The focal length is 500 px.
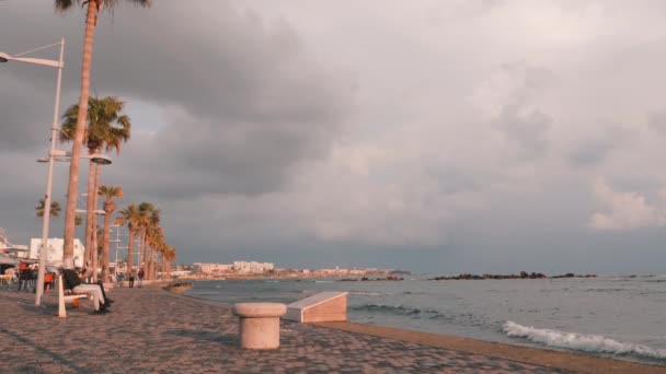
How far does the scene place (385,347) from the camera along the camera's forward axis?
29.5 ft

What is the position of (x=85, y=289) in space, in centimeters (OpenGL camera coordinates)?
(-667, -277, -1359)

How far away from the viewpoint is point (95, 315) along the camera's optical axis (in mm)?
13680

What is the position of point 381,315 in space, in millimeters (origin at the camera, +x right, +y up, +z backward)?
(2756, -7278, -28453)

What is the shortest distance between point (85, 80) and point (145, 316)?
10.1 m

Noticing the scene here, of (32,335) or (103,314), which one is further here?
(103,314)

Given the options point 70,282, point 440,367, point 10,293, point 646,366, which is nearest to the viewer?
point 440,367

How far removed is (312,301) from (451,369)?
7.93 m

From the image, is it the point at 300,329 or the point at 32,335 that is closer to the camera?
the point at 32,335

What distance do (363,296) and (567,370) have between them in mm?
47058

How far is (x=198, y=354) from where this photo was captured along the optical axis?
7.74 m

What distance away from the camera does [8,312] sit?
1458 centimetres

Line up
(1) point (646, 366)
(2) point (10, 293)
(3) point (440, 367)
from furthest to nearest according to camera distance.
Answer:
1. (2) point (10, 293)
2. (1) point (646, 366)
3. (3) point (440, 367)

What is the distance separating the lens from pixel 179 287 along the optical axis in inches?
2569

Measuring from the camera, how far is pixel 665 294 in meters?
52.1

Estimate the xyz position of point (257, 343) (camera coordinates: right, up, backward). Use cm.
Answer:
(-123, -258, -825)

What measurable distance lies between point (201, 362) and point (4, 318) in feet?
27.9

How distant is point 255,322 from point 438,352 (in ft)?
10.2

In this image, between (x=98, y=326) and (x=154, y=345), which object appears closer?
(x=154, y=345)

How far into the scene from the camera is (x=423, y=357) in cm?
791

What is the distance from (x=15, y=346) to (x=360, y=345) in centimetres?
580

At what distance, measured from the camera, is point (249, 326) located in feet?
27.2

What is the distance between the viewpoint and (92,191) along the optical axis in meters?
34.0
